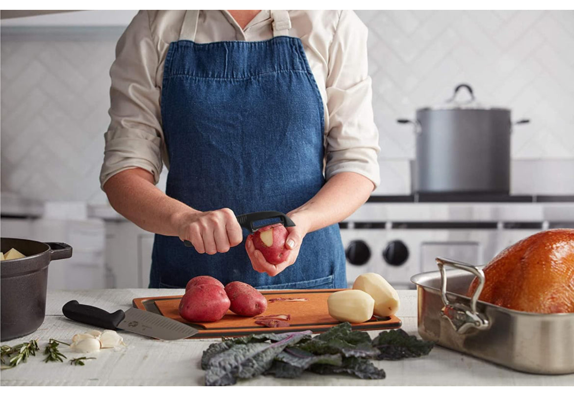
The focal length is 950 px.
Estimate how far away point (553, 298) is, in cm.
136.4
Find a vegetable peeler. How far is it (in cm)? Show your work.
Position in the image: (254, 218)
Opposite edges: (183, 241), (286, 216)
Apparent size = √((286 − 183)² + (241 − 216)²) = 106 px
True size ≈ 18.1 cm
Distance from the camera = focal length × true size / apparent size = 950 × 18.1 / 106 = 162.2 cm
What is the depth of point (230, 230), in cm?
160.7
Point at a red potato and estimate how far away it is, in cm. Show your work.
Position in the image: (204, 304)
Opposite edges: (179, 308), (228, 299)
Apparent size = √((228 − 179)² + (308 − 299)²) = 50 px
True size ≈ 8.3 cm
Distance from the camera = focal length × true size / apparent size = 950 × 8.3 / 50 = 157.7 cm
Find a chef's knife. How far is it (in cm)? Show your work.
Position in the image: (128, 321)
Opposite edges: (62, 309), (196, 332)
Apparent size = √((196 − 62)² + (332 − 309)²) = 136 px
True size ≈ 22.4 cm
Distance from the camera = focal length × true size / apparent size = 950 × 22.4 / 136 = 156.5 cm
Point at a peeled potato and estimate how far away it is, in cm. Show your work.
Position in the image: (378, 293)
Opposite edges: (361, 275), (396, 312)
Apparent size = √((396 − 361)² + (312 − 275)²) = 51 px
True size ≈ 8.6 cm
Distance from the camera = focal length × true size / apparent size = 950 × 8.6 / 51 = 160.2 cm
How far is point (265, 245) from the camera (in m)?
1.631
